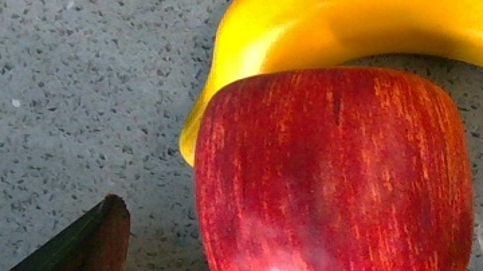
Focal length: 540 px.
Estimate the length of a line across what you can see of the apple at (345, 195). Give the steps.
True size: about 6.5 cm
Edge pixels: (196, 204), (472, 188)
Size in pixels = sqrt((472 - 196)^2 + (204 - 188)^2) = 276 px
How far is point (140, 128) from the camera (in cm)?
19.4
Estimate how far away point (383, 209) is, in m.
0.108
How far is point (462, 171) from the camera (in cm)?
12.3
